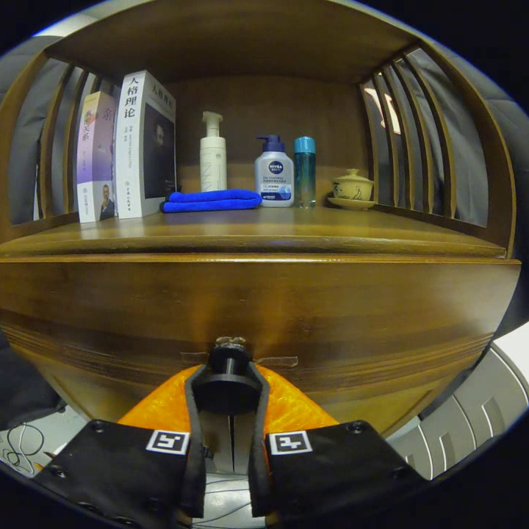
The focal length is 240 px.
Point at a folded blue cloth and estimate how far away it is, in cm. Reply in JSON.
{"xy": [211, 200], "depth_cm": 30.5}
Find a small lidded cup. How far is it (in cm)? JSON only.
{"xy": [352, 187], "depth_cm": 33.3}
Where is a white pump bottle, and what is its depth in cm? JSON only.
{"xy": [214, 155], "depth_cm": 33.1}
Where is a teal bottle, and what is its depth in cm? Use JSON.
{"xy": [305, 170], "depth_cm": 33.8}
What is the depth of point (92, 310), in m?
0.145
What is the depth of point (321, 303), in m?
0.129
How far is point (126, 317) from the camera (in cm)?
14.3
